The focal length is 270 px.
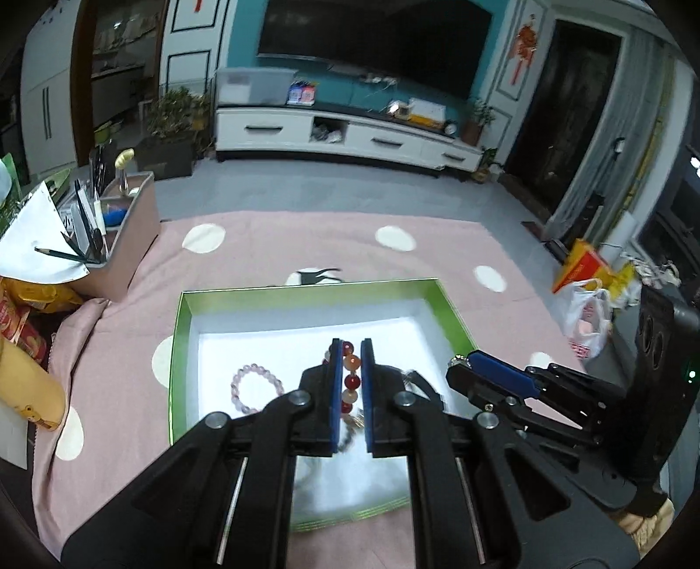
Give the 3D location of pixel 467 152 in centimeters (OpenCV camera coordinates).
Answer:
(96.7, -102.8, 189.4)

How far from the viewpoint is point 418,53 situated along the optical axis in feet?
4.64

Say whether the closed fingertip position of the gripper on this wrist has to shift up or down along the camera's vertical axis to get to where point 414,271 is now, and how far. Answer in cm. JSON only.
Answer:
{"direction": "up", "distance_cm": 4.5}

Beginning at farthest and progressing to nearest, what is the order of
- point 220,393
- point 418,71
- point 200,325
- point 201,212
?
1. point 418,71
2. point 201,212
3. point 200,325
4. point 220,393

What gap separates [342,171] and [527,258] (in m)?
1.37

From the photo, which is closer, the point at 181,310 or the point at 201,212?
the point at 181,310

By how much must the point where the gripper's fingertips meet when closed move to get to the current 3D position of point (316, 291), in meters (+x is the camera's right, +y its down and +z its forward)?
(-0.032, -0.021, 0.129)

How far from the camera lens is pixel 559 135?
6.151ft

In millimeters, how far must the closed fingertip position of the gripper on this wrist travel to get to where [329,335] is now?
175

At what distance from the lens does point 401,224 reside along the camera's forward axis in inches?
20.08

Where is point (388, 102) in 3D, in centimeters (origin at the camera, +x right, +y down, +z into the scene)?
(29.8, -134.5, 174.3)

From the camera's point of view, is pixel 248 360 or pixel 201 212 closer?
pixel 248 360

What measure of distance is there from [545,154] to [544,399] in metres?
3.10

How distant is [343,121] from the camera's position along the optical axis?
1.58m

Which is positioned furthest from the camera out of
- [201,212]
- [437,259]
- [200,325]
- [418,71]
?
[418,71]

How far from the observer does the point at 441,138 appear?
1.75m

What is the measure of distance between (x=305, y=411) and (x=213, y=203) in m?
1.35

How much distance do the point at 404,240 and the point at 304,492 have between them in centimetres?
41.8

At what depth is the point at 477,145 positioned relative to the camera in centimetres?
207.4

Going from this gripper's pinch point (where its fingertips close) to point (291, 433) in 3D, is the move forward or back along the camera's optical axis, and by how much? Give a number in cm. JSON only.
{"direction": "back", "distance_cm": 6.3}

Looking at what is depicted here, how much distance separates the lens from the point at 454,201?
70.37 inches

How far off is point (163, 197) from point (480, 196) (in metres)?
2.31

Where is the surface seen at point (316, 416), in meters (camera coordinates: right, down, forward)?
(-0.010, 0.043, 0.075)

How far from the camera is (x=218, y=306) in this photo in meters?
0.24

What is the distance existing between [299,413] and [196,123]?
1.90m

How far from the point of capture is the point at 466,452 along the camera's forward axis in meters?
0.06
